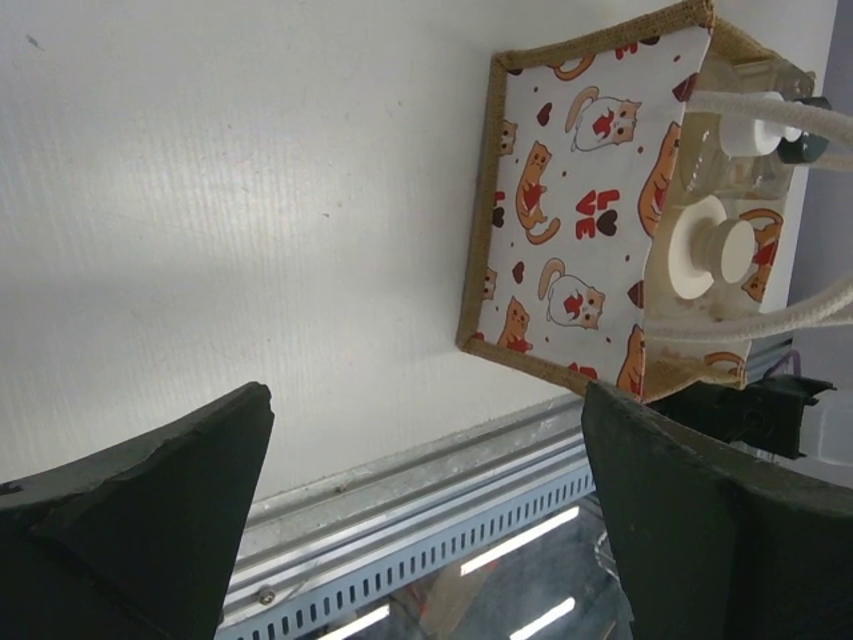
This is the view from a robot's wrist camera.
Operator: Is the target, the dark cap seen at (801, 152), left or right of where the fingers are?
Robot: Right.
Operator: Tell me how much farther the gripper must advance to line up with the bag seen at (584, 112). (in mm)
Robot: About 219mm.
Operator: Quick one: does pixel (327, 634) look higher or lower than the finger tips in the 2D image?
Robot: Lower.
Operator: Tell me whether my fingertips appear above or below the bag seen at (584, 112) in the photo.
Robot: Below.
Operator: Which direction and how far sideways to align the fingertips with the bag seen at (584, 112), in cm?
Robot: Right: 9.2cm.
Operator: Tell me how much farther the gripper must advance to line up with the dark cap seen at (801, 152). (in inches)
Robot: About 7.0in.
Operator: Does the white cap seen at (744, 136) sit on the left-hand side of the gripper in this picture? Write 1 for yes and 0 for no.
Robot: 0
